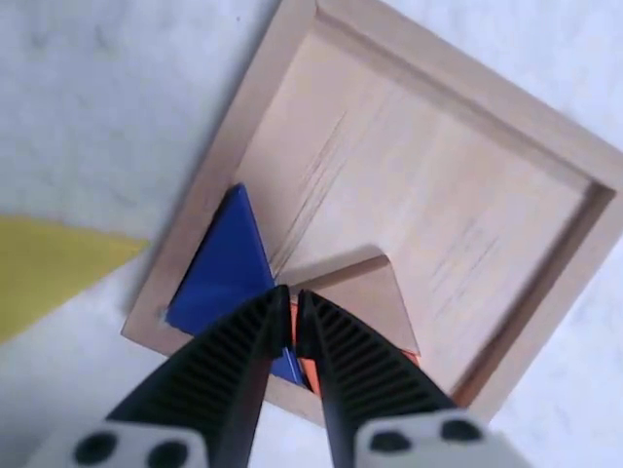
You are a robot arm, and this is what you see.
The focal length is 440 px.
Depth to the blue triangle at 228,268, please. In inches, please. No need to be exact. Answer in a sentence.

Relative to the camera, the blue triangle at 228,268 sits at a depth of 5 in.

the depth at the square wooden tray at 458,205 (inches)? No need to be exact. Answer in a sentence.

As far as I can tell, the square wooden tray at 458,205 is 5 in from the camera.

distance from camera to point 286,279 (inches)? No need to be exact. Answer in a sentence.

From where the picture was taken, point 286,279 is about 6 in away.

